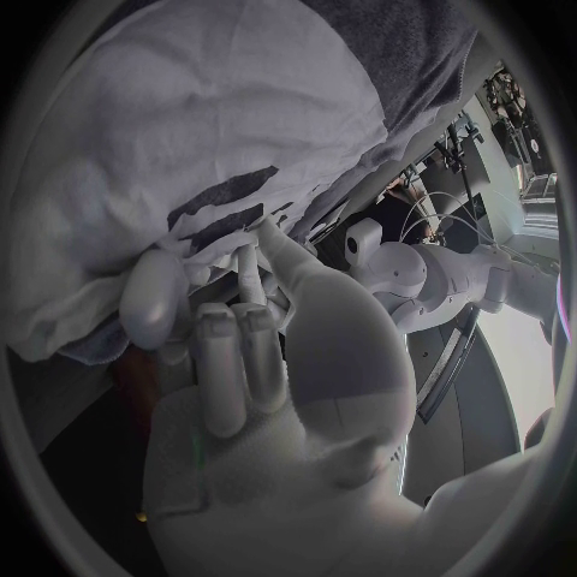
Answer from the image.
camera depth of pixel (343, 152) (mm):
95
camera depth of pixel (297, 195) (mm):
122
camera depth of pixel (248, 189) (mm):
77
